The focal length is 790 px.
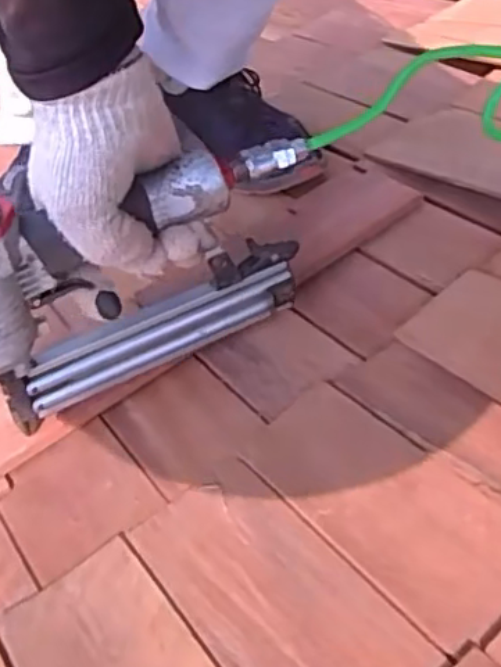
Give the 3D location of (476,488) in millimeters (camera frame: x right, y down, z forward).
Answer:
(125, 82, 464)

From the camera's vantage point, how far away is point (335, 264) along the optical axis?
65.5 centimetres

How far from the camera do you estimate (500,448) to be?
18.92 inches

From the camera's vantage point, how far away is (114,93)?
42.2 centimetres

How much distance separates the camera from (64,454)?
552 mm

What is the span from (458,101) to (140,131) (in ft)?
1.599

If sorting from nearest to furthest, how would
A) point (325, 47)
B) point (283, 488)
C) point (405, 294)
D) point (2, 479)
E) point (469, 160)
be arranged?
point (283, 488) → point (2, 479) → point (405, 294) → point (469, 160) → point (325, 47)

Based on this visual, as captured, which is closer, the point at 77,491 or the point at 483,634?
the point at 483,634

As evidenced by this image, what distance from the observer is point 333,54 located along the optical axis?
1.020m

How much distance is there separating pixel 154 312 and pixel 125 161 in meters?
0.130

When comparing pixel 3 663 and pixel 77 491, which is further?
pixel 77 491

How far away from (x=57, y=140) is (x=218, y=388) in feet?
0.727

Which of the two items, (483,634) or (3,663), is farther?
(3,663)

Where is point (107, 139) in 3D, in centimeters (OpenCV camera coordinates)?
(-8.0, -10.9, 42.7)

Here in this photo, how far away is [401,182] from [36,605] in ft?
1.481

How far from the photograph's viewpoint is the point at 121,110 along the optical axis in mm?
428

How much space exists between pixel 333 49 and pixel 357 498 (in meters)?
0.742

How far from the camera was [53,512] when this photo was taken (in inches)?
20.42

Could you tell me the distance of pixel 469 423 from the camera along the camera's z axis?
49.7 cm

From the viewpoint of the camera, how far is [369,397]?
1.739ft

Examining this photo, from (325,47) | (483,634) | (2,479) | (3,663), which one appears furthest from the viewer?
(325,47)

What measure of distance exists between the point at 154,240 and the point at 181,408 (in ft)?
0.463

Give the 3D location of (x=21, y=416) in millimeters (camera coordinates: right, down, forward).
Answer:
(-150, 51, 531)
